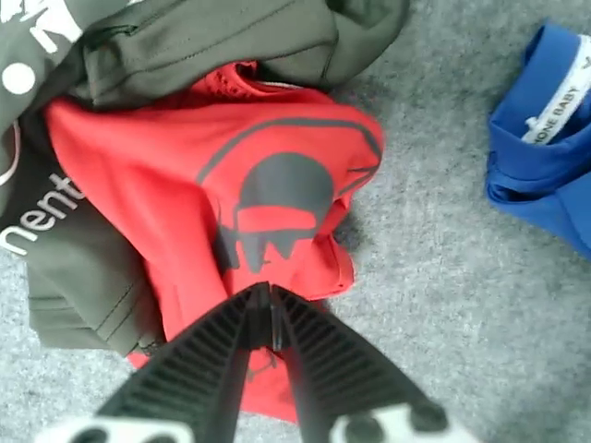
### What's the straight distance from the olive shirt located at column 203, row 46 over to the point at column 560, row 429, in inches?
Roughly 11.2 in

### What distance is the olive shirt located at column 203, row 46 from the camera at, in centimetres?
Roughly 17.1 cm

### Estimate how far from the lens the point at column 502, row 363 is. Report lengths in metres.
Roughly 0.237 m

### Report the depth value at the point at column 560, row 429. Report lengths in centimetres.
Roughly 24.4 cm

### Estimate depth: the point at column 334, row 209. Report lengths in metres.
Roughly 0.199 m

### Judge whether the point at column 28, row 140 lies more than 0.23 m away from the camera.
Nope

